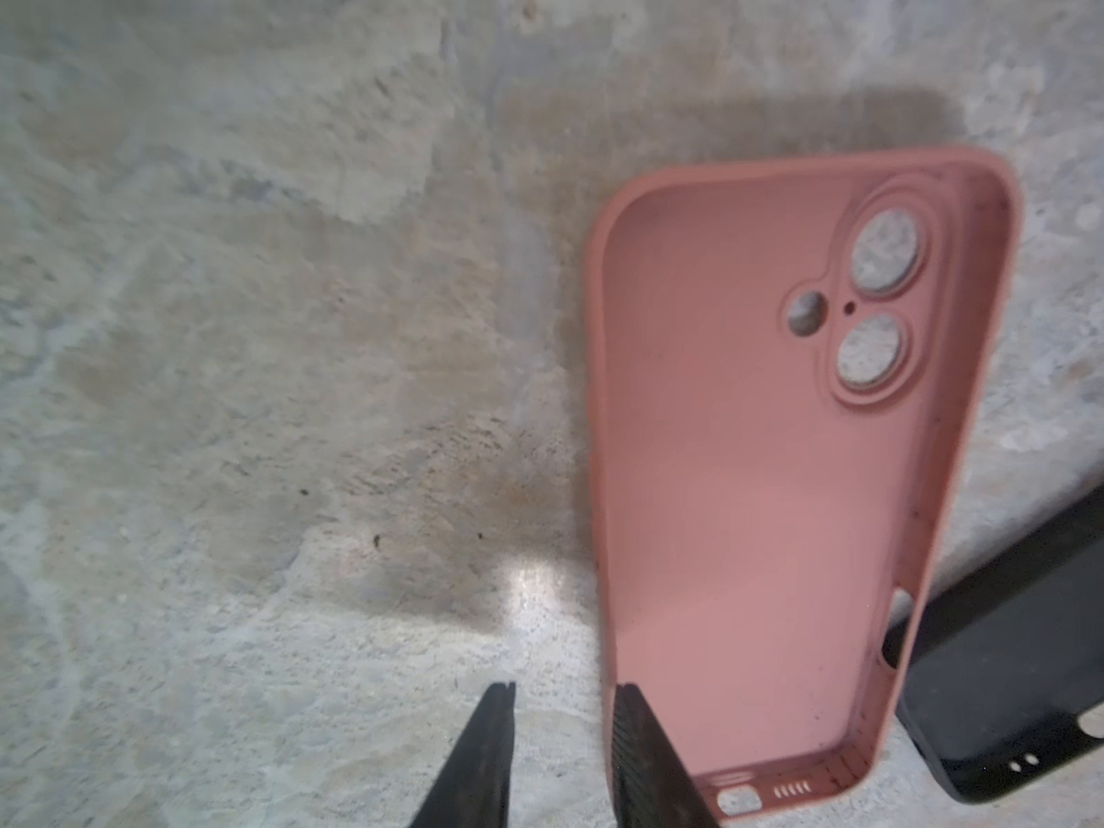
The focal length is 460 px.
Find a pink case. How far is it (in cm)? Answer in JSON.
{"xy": [773, 481], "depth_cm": 10.1}
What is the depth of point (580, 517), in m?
0.099
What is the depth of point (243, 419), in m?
0.084
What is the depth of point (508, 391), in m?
0.088
